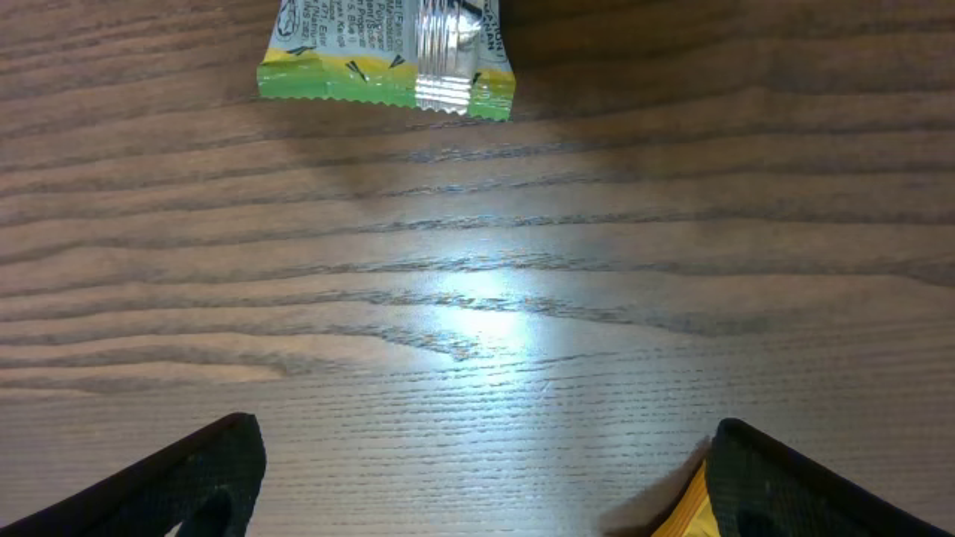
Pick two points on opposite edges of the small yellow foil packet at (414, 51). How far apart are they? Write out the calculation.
Real size ≈ 5.1 cm
Edges: (272, 38), (508, 61)
Size in pixels = sqrt((508 - 272)^2 + (61 - 38)^2) = 237 px
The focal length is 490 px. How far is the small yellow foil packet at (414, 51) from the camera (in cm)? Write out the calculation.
Depth = focal length * real size / size in pixels = 490 * 5.1 / 237 = 10.5 cm
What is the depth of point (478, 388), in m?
0.160
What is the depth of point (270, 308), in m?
0.155
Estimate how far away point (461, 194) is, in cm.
13.4
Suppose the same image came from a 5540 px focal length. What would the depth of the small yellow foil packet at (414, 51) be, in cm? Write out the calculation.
Depth = focal length * real size / size in pixels = 5540 * 5.1 / 237 = 119.2 cm
